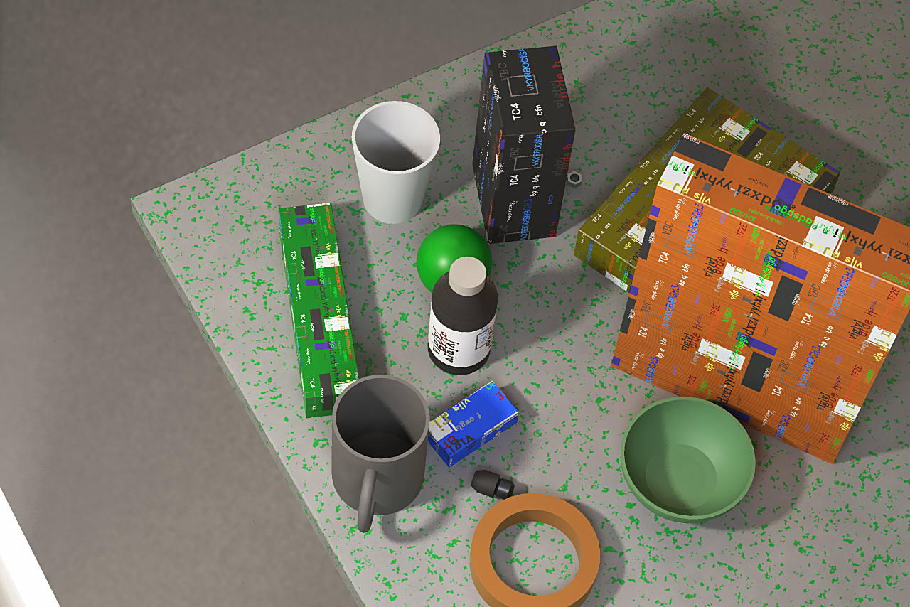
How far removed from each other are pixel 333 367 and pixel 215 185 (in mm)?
238

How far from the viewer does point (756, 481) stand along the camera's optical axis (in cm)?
174.3

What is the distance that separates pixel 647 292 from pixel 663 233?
0.091 m

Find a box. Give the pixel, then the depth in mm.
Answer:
(471, 423), 1730 mm

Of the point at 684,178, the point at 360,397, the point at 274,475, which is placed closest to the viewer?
the point at 684,178

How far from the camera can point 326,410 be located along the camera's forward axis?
68.57 inches

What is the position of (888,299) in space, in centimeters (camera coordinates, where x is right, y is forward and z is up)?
(32.2, 152.4, 0.3)

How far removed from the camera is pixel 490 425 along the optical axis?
173.0 centimetres

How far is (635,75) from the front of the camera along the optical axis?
1949mm

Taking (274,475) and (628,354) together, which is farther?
(274,475)

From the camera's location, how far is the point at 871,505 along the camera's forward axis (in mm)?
1737

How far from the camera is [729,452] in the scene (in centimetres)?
173.6

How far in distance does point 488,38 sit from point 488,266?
1.368 metres

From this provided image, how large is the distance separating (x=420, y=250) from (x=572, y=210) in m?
0.166

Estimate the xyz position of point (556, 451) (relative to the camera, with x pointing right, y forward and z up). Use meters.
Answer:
(0.086, 1.746, -0.126)

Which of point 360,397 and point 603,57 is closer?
point 360,397

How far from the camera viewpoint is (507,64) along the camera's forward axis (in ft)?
5.689

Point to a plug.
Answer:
(492, 485)

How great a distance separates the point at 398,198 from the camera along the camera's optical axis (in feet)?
5.920
